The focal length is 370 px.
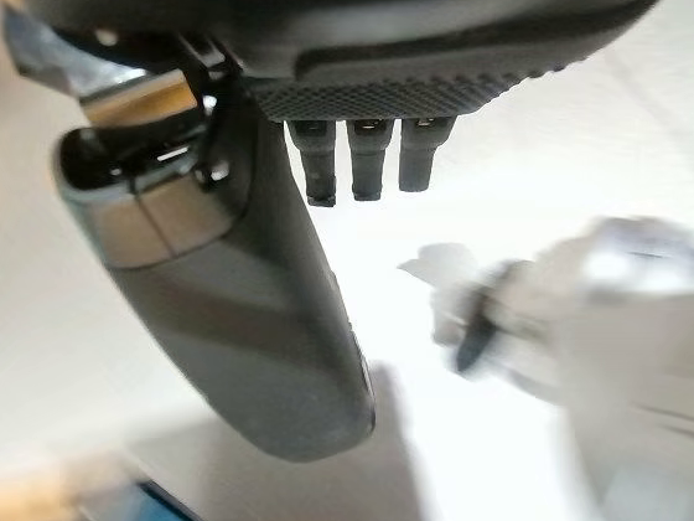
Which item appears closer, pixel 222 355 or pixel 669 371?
pixel 222 355

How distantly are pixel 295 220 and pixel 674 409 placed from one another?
0.386ft

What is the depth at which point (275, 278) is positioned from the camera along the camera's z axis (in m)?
0.067

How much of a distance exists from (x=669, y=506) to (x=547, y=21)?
0.394ft

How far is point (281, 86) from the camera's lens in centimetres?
6.0

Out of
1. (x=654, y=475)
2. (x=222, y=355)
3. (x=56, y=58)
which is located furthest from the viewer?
(x=654, y=475)

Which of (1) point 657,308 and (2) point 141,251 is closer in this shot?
(2) point 141,251

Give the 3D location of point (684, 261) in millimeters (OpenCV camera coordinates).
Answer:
(149, 1, 170)

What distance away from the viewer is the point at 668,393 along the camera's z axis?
0.109 meters

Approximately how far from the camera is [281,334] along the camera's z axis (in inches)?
2.97

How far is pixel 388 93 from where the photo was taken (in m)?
0.069

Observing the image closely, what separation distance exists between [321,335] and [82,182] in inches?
2.00

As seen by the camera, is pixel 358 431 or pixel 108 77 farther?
pixel 358 431

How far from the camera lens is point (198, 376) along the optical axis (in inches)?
3.12

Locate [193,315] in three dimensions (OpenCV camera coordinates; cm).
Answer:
(-2.8, 1.0, 6.7)

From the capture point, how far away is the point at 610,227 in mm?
186

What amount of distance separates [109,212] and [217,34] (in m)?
0.028

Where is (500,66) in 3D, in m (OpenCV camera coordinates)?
(0.022, -0.028, 0.057)

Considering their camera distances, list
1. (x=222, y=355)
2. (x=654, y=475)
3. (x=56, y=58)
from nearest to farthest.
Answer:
(x=56, y=58), (x=222, y=355), (x=654, y=475)

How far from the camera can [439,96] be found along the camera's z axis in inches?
2.70

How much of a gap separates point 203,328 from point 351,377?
0.144ft

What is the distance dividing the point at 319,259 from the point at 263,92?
0.033 metres

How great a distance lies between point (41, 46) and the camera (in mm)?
46
